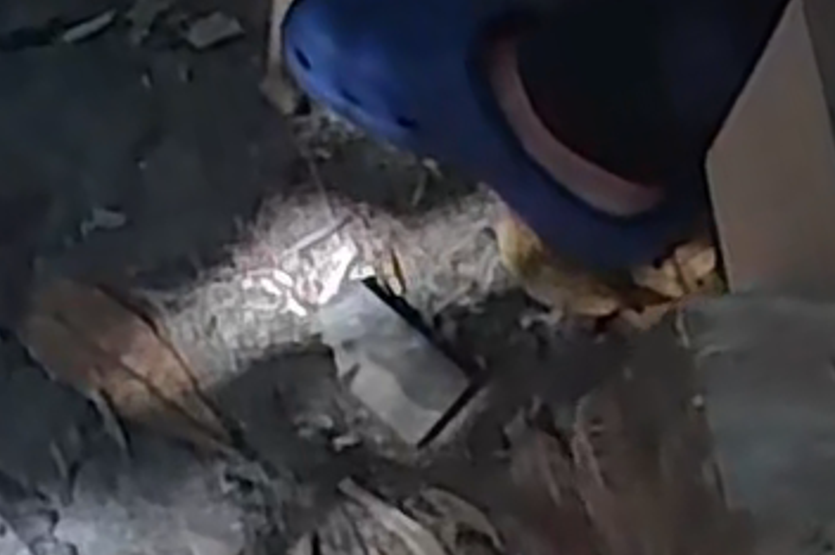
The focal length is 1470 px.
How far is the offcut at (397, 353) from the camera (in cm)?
83.5
